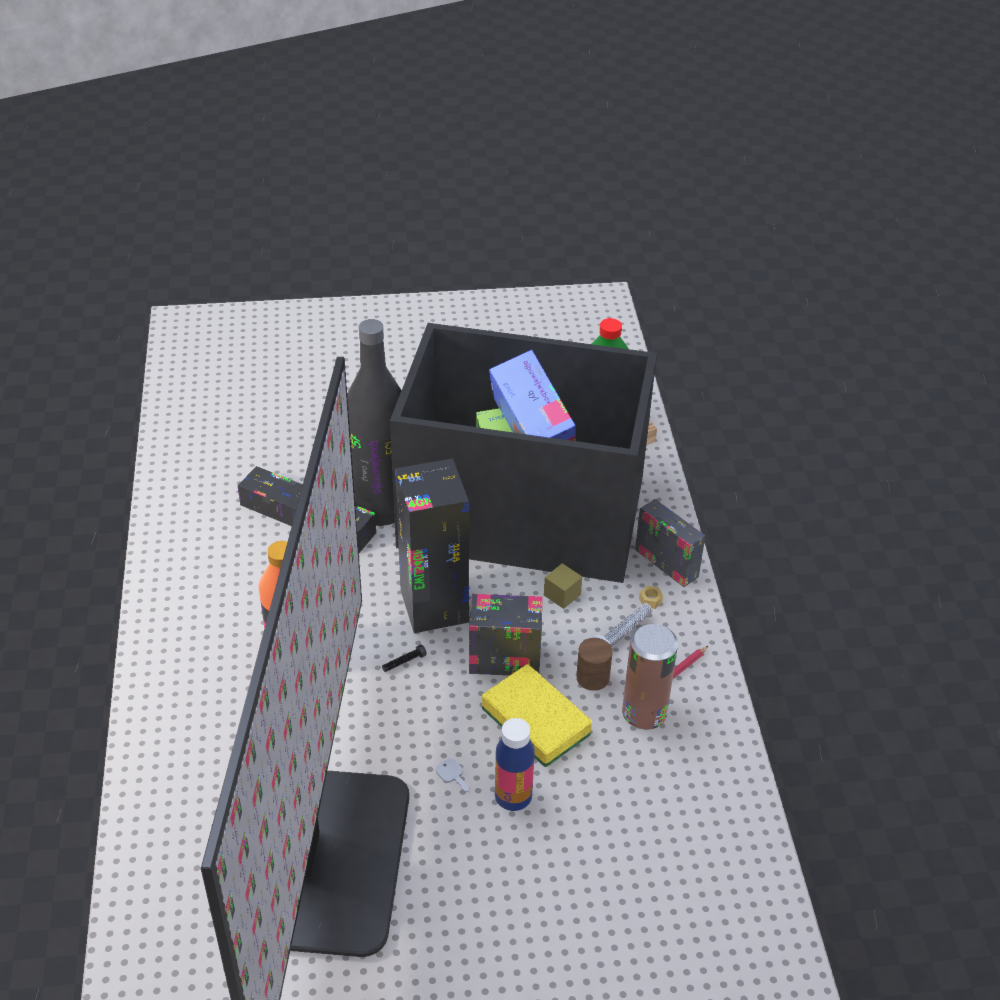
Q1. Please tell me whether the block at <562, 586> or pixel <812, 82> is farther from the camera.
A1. pixel <812, 82>

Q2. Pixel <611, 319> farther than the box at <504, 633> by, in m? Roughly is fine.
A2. 0.3

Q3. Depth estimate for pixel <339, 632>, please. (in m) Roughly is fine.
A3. 1.6

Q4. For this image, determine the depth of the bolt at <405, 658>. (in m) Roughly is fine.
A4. 1.8

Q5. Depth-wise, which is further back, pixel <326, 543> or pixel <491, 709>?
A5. pixel <491, 709>

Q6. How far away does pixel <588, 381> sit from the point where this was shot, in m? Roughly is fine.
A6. 1.9

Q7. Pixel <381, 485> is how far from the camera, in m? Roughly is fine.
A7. 1.9

